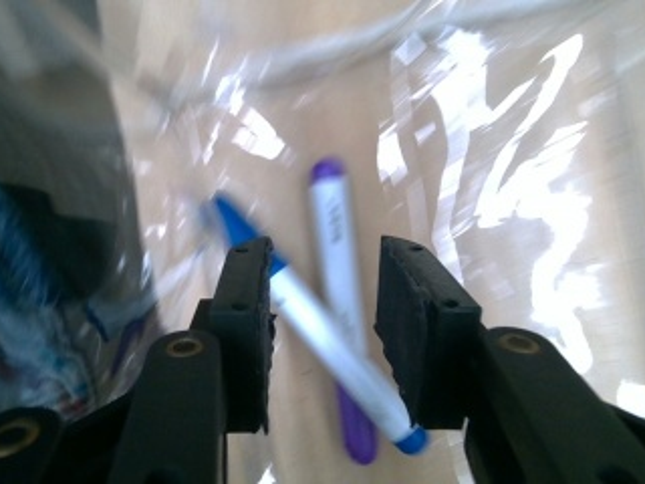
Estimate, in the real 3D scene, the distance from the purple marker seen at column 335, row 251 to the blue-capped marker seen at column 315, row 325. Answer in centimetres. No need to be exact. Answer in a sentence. I get 3 cm.
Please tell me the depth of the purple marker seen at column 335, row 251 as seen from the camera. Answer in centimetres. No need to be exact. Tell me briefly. Roughly 18 cm.
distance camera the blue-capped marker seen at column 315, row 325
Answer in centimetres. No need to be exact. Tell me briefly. 18 cm or so.
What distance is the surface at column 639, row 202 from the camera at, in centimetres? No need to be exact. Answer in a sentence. I'd say 21 cm.
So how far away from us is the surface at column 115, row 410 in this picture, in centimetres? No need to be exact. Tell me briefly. 6 cm, roughly.
